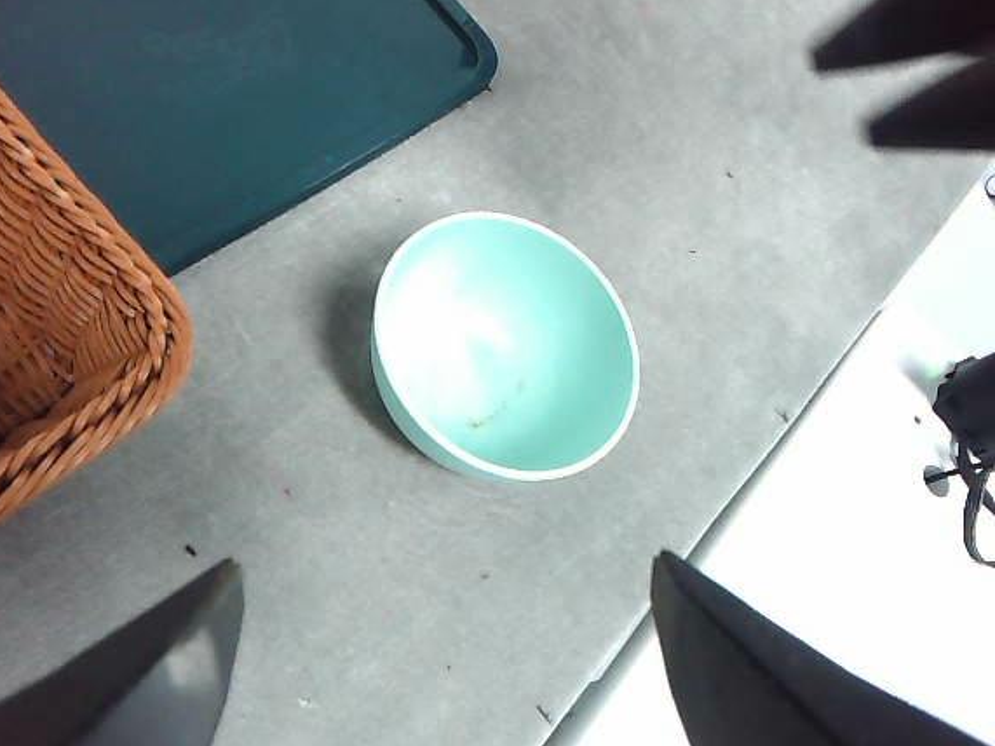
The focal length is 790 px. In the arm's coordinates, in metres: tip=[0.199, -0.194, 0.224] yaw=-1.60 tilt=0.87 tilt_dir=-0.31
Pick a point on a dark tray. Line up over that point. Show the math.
Dark tray: pixel (213, 91)
Where the gripper would land: (283, 704)
Gap right in the image: about -0.060 m
Gap up in the image: about 0.267 m
Image right, in the arm's axes = (cos(yaw), sin(yaw)) = (cos(-1.60), sin(-1.60)) = (-0.029, -1.000)
Image up, in the arm's axes = (-sin(yaw), cos(yaw)) = (1.000, -0.029)
Move = gap right * image right + gap up * image up = -0.060 * (-0.029, -1.000) + 0.267 * (1.000, -0.029) = (0.269, 0.052) m
Target = tip + move = (0.199, -0.194) + (0.269, 0.052) = (0.468, -0.142) m
Length of the move = sqrt(0.269^2 + 0.052^2) = 0.274 m
Lined up already (within 0.02 m)? 0.274 >= 0.02, so no
